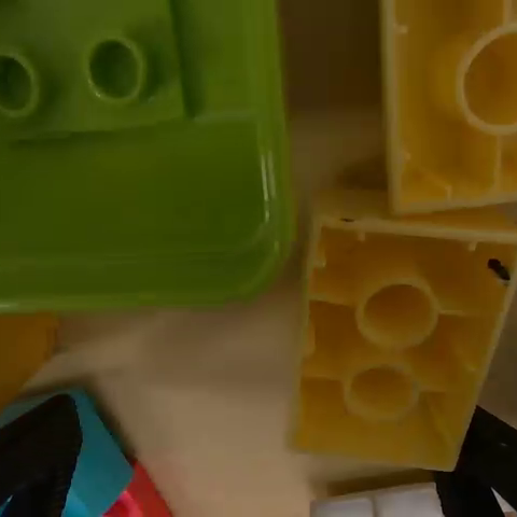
From this vantage point, how far off is the yellow block? Answer in mm.
Answer:
69
Jaw opening for the yellow block? Answer in mm.
Answer:
30
